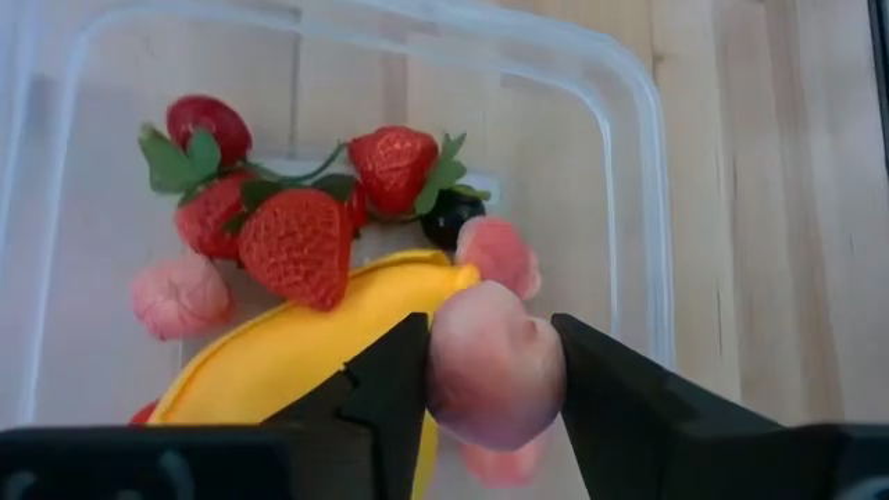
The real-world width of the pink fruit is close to 0.027 m.
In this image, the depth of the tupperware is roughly 0.198 m.
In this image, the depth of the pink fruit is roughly 0.087 m.
